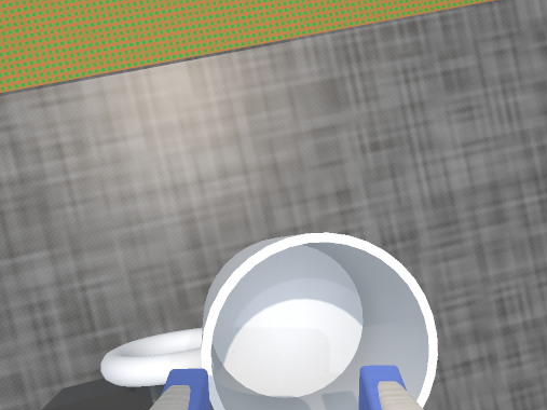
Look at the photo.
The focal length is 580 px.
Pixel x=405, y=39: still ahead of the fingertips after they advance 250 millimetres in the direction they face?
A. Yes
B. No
B
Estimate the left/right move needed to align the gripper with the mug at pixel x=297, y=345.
right by 7 millimetres
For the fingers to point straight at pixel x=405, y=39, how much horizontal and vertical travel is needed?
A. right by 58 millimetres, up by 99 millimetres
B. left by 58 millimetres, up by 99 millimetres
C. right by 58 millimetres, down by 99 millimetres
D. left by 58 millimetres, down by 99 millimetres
A
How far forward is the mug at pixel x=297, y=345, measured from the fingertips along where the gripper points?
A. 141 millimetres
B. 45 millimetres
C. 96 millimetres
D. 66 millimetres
C
